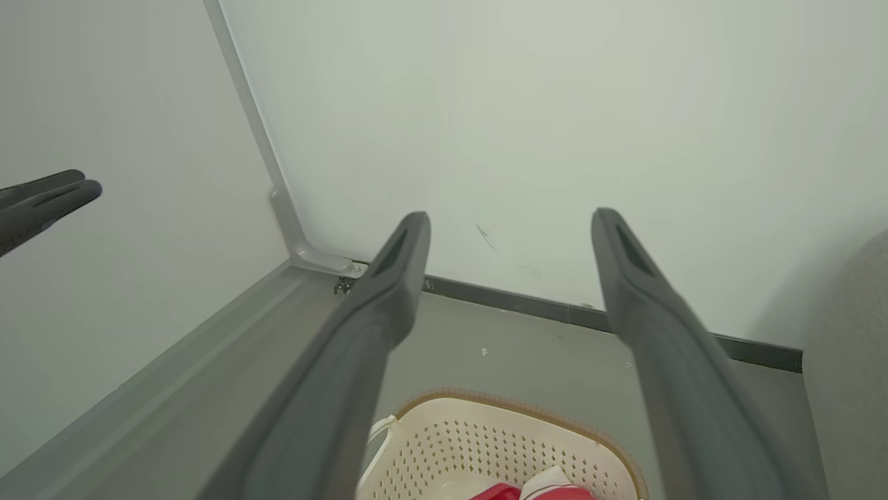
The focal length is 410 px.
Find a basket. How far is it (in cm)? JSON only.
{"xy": [472, 440], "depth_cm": 51.6}
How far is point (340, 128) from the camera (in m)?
0.767
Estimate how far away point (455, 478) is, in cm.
53.9
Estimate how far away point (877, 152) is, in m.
0.440
